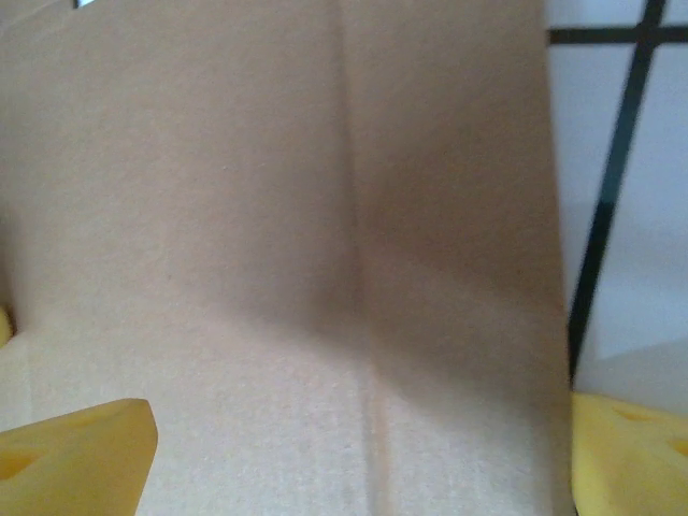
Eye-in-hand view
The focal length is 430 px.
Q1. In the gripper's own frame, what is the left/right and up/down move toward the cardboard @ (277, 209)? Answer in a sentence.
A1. Before approaching the cardboard, the arm must first move 2.1 cm to the left and 3.1 cm up.

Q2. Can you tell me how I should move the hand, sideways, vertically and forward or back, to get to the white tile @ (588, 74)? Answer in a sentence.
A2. Expressed in the hand's own frame, the displacement to the white tile @ (588, 74) is 4.9 cm to the right, 6.8 cm up and 2.9 cm forward.

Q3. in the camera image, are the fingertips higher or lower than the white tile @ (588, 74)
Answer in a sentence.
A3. The fingertips are lower in the camera image.

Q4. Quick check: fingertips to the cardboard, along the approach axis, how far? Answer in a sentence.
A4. Ignoring sideways offset, the cardboard is ahead of the fingertips along the approach axis by 4.9 cm.

